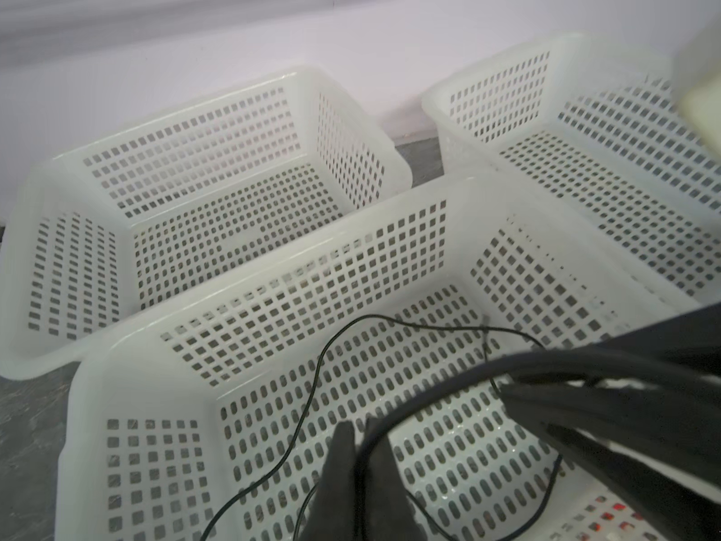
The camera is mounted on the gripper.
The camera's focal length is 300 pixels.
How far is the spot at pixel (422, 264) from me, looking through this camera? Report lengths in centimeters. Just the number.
30.7
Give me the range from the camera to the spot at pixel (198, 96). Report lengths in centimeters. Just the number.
38.2
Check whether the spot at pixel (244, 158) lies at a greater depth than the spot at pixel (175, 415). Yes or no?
yes
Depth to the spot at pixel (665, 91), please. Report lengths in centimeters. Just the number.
34.2
